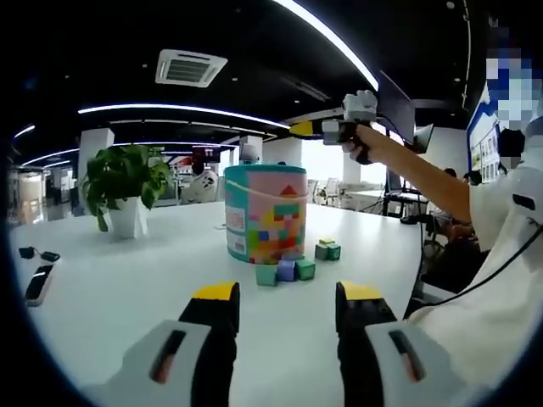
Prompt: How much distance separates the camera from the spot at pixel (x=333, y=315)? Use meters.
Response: Looks like 0.210 m.

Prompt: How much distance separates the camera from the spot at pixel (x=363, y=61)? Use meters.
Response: Looks like 1.649 m.

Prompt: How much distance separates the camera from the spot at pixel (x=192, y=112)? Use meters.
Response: Looks like 3.970 m.

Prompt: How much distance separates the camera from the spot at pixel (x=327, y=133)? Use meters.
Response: Looks like 0.326 m.

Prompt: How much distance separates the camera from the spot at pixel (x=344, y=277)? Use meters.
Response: Looks like 0.309 m.

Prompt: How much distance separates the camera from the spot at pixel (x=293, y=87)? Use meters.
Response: Looks like 3.241 m.

